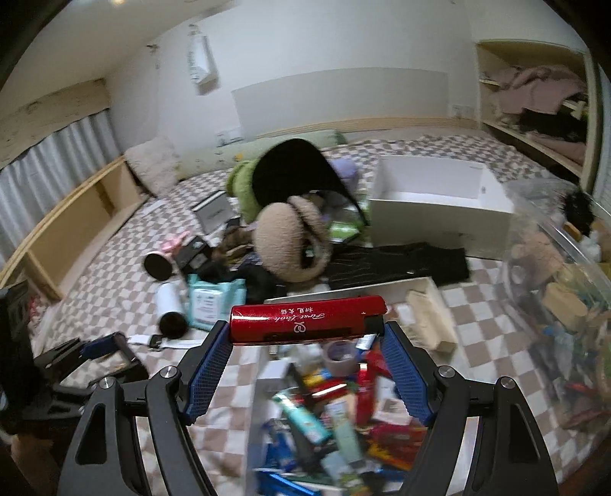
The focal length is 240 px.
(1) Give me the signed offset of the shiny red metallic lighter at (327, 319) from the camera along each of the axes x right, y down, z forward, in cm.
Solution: (1.0, 2.7, 11.0)
